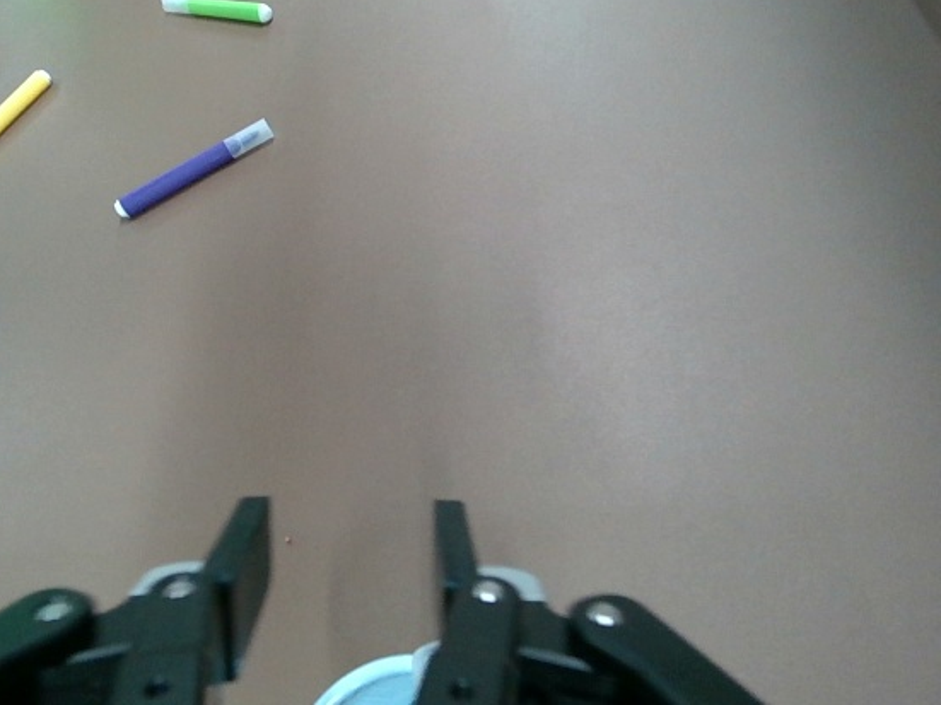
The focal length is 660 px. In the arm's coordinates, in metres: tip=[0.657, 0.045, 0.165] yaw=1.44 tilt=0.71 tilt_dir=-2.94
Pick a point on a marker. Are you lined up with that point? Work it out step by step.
Marker: pixel (221, 154)
Spot straight below the gripper: (473, 608)
Gap right in the picture ≈ -0.166 m
Gap up in the picture ≈ 0.318 m
Picture right, in the arm's axes = (cos(yaw), sin(yaw)) = (cos(1.44), sin(1.44)) = (0.130, 0.991)
Picture up, in the arm's axes = (-sin(yaw), cos(yaw)) = (-0.991, 0.130)
Move = gap right * picture right + gap up * picture up = -0.166 * (0.130, 0.991) + 0.318 * (-0.991, 0.130) = (-0.337, -0.123) m
New position = tip + move = (0.657, 0.045) + (-0.337, -0.123) = (0.320, -0.078) m
Distance to move = sqrt((-0.337)^2 + (-0.123)^2) = 0.359 m
Lined up (within 0.02 m)? 0.359 >= 0.02, so no
